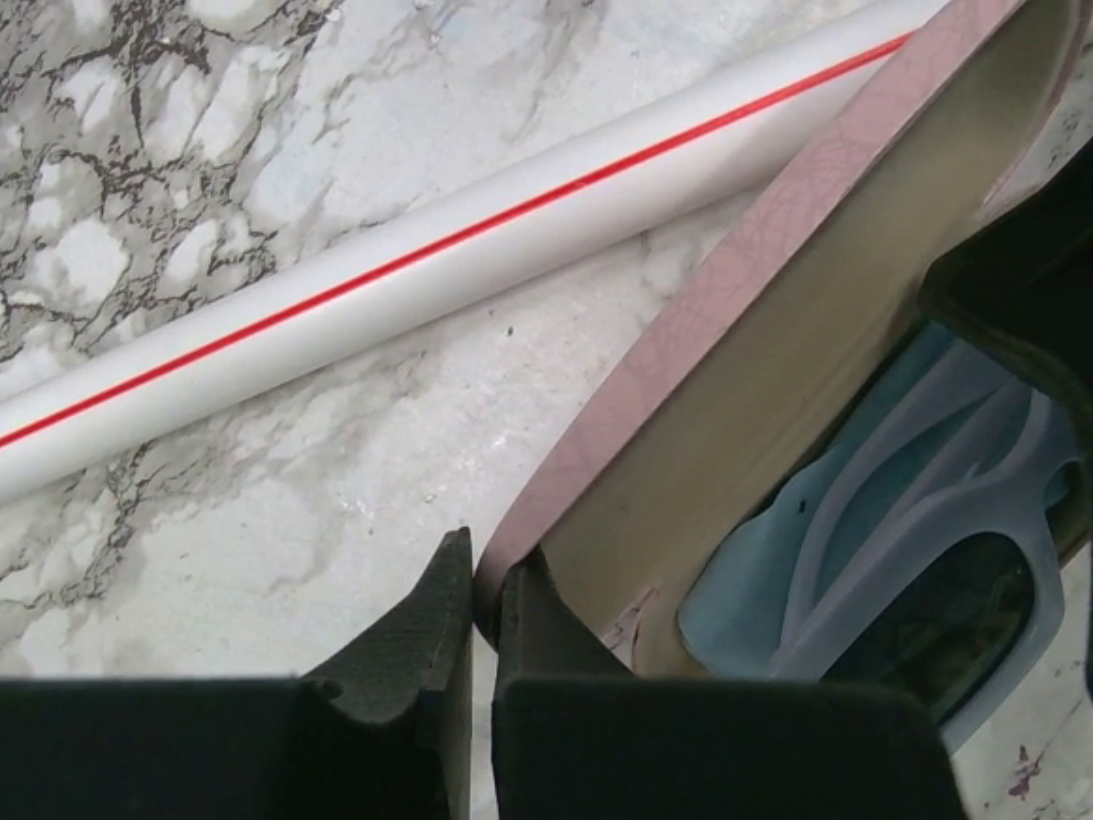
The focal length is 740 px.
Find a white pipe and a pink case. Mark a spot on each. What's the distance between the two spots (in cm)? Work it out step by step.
White pipe: pixel (723, 134), depth ≈ 15.3 cm
Pink case: pixel (757, 356), depth ≈ 14.0 cm
Offset across the image ≈ 4.8 cm
Depth offset = 15.3 − 14.0 = 1.3 cm
Total distance = √(offset across the image² + depth offset²) = √(4.8² + 1.3²) = 5.0 cm
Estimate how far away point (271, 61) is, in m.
0.192
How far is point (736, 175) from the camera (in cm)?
16.0
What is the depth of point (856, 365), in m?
0.145
